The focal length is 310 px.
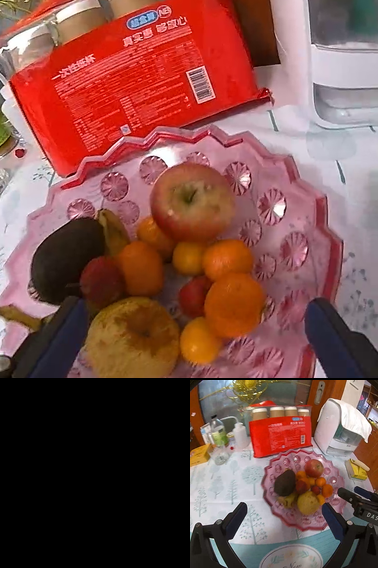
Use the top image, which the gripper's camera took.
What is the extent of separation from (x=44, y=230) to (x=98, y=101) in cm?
15.4

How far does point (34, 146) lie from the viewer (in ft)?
1.534

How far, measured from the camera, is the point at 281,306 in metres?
0.191

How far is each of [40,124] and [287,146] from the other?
29.2 cm

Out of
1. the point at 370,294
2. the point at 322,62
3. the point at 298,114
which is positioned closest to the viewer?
the point at 370,294

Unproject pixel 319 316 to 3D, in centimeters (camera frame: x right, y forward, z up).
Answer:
(4.8, 9.8, -4.6)

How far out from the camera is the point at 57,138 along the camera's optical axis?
342 millimetres

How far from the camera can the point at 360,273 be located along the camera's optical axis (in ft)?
0.719

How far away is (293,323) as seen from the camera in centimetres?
17.0

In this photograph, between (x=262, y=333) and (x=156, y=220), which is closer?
(x=262, y=333)

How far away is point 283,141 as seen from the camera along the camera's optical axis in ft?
1.093

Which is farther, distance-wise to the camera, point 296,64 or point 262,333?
point 296,64

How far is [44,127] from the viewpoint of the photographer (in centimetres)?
33.5

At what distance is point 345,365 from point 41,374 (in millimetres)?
93

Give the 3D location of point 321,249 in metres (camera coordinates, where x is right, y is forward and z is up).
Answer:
(0.087, 0.183, -0.038)

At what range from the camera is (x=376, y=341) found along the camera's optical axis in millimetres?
181

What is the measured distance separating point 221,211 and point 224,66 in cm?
19.5

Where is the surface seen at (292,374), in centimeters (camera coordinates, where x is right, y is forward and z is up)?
(5.7, 13.8, -10.0)

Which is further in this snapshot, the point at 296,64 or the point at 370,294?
the point at 296,64

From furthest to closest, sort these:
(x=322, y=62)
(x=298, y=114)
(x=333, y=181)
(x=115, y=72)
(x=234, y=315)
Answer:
(x=298, y=114) > (x=115, y=72) > (x=333, y=181) > (x=322, y=62) > (x=234, y=315)

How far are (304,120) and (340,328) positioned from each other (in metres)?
0.302

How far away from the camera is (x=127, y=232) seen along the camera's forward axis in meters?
0.291

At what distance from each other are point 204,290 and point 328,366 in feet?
0.459
